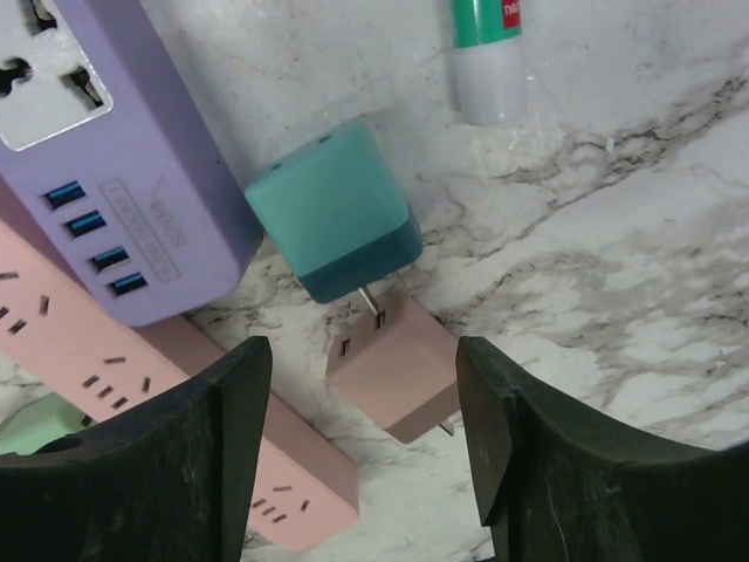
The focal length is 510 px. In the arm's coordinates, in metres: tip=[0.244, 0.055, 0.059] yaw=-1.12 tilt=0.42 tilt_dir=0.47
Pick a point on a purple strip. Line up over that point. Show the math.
Purple strip: pixel (88, 152)
Spot straight below the gripper: (370, 276)
Offset right in the picture: about -0.075 m
Offset up in the picture: about 0.053 m
Picture right, in the arm's axes = (cos(yaw), sin(yaw)) = (cos(-1.12), sin(-1.12)) = (0.436, -0.900)
Picture up, in the arm's axes = (-sin(yaw), cos(yaw)) = (0.900, 0.436)
Move = offset right * picture right + offset up * picture up = -0.075 * (0.436, -0.900) + 0.053 * (0.900, 0.436) = (0.015, 0.091) m
Target = tip + move = (0.244, 0.055) + (0.015, 0.091) = (0.259, 0.146) m
Distance to move = sqrt(0.015^2 + 0.091^2) = 0.092 m
Lined up to begin with (within 0.02 m)? 0.092 >= 0.02, so no
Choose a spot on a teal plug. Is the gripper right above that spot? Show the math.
Teal plug: pixel (334, 211)
Spot straight below the gripper: (370, 276)
Offset right in the picture: about -0.010 m
Offset up in the picture: about 0.035 m
Picture right, in the arm's axes = (cos(yaw), sin(yaw)) = (cos(-1.12), sin(-1.12)) = (0.436, -0.900)
Picture up, in the arm's axes = (-sin(yaw), cos(yaw)) = (0.900, 0.436)
Move = offset right * picture right + offset up * picture up = -0.010 * (0.436, -0.900) + 0.035 * (0.900, 0.436) = (0.027, 0.024) m
Target = tip + move = (0.244, 0.055) + (0.027, 0.024) = (0.271, 0.079) m
Distance to move = sqrt(0.027^2 + 0.024^2) = 0.036 m
Lined up (within 0.02 m)? 0.036 >= 0.02, so no
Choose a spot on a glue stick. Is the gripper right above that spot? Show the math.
Glue stick: pixel (486, 59)
Spot straight below the gripper: (370, 276)
Offset right in the picture: about 0.033 m
Offset up in the picture: about 0.076 m
Picture right, in the arm's axes = (cos(yaw), sin(yaw)) = (cos(-1.12), sin(-1.12)) = (0.436, -0.900)
Picture up, in the arm's axes = (-sin(yaw), cos(yaw)) = (0.900, 0.436)
Move = offset right * picture right + offset up * picture up = 0.033 * (0.436, -0.900) + 0.076 * (0.900, 0.436) = (0.083, 0.003) m
Target = tip + move = (0.244, 0.055) + (0.083, 0.003) = (0.327, 0.058) m
Distance to move = sqrt(0.083^2 + 0.003^2) = 0.083 m
Lined up (within 0.02 m)? 0.083 >= 0.02, so no
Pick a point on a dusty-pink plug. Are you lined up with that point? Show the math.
Dusty-pink plug: pixel (398, 369)
Spot straight below the gripper: (370, 276)
Offset right in the picture: about 0.010 m
Offset up in the picture: about -0.025 m
Picture right, in the arm's axes = (cos(yaw), sin(yaw)) = (cos(-1.12), sin(-1.12)) = (0.436, -0.900)
Picture up, in the arm's axes = (-sin(yaw), cos(yaw)) = (0.900, 0.436)
Move = offset right * picture right + offset up * picture up = 0.010 * (0.436, -0.900) + (-0.025) * (0.900, 0.436) = (-0.018, -0.020) m
Target = tip + move = (0.244, 0.055) + (-0.018, -0.020) = (0.226, 0.035) m
Distance to move = sqrt((-0.018)^2 + (-0.020)^2) = 0.027 m
Lined up (within 0.02 m)? 0.027 >= 0.02, so no
